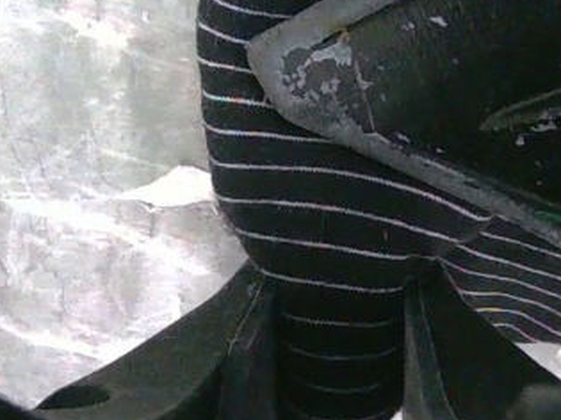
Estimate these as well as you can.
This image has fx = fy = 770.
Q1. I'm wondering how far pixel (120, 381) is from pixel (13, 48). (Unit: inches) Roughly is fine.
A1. roughly 3 inches

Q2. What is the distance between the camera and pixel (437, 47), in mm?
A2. roughly 95 millimetres

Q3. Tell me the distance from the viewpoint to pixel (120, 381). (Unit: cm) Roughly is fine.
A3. roughly 8 centimetres

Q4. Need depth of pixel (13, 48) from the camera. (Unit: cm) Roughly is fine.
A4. roughly 14 centimetres

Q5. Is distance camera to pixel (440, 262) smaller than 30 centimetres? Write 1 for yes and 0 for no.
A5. 1

